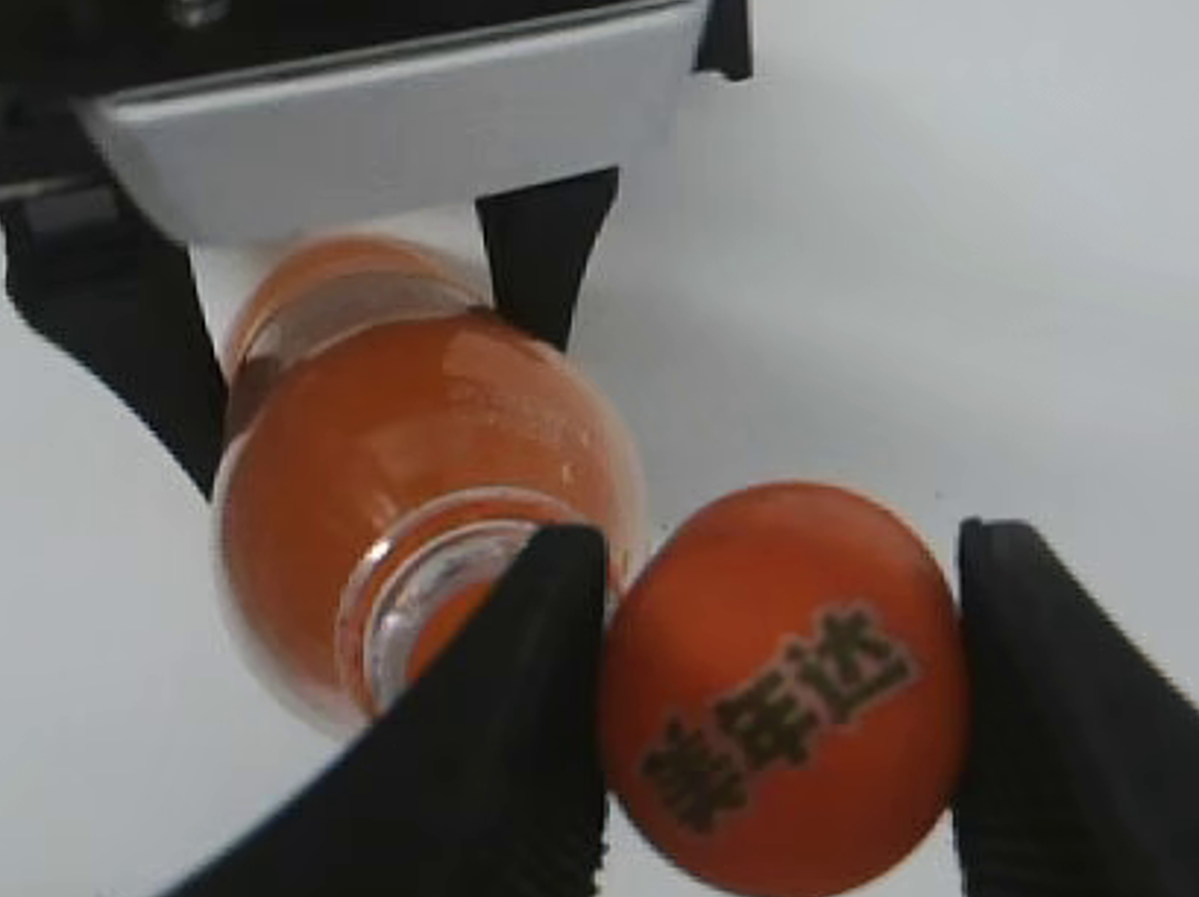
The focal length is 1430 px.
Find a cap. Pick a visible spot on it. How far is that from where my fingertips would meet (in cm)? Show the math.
Where the fingertips would meet: at (787, 644), depth: about 12.1 cm
Cap: at (787, 690), depth: about 10.4 cm
Forward = object depth - fingertip depth = 10.4 - 12.1 = -1.7 cm
Right of the fingertips: about 0.0 cm
Down from the fingertips: about 0.0 cm
Total distance = sqrt(forward^2 + right^2 + down^2) = sqrt((-1.7)^2 + 0.0^2 + 0.0^2) = 1.7 cm
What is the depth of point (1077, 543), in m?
0.44
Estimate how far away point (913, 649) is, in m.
0.11
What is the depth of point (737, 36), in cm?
27.1
